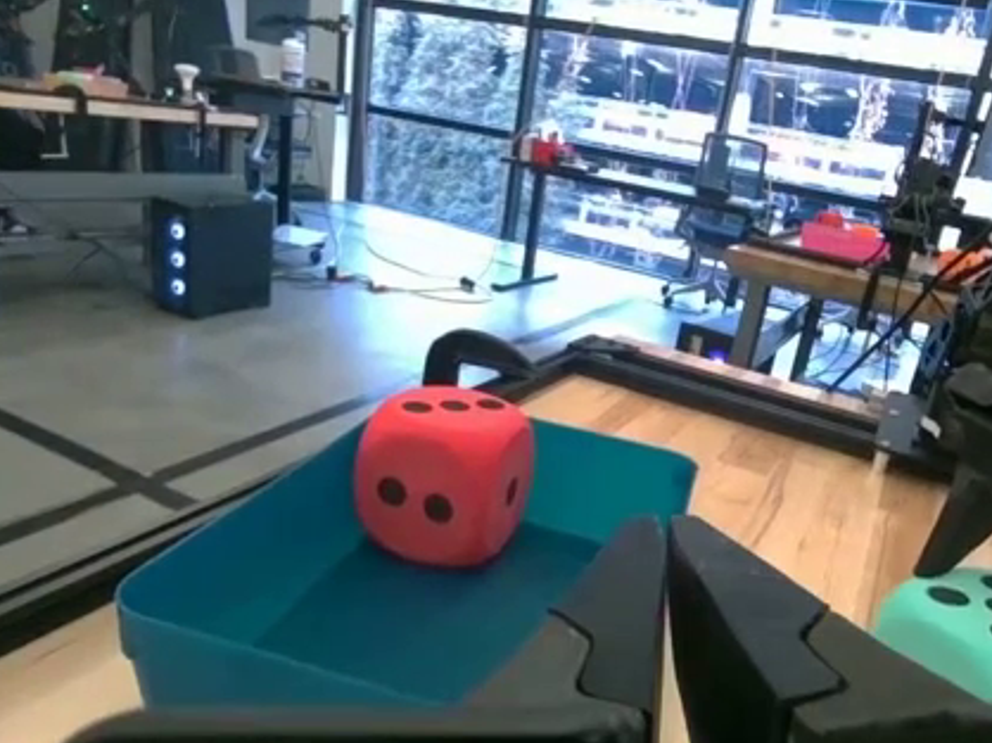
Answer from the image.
Gripper shoves the red die at x=444, y=447 sideways, camera view: which way does it go, right or left?

left

If you cut the photo vertically between the red die at x=444, y=447 and the turquoise die at x=983, y=625, would the turquoise die at x=983, y=625 be on the right-hand piece?

yes

If you index the photo as a matrix with rows counted from the top, does the red die at x=444, y=447 sit in an earlier row than the turquoise die at x=983, y=625?

yes

